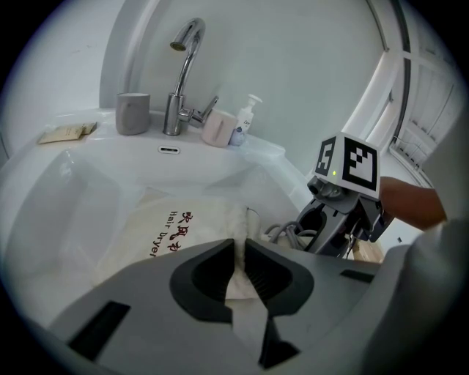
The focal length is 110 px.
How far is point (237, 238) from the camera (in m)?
0.11
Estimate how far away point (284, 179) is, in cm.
37.7
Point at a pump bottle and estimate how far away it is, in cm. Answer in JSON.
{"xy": [245, 121], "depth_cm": 30.8}
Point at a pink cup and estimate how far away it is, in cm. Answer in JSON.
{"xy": [218, 129], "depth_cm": 26.3}
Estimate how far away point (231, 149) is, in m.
0.33
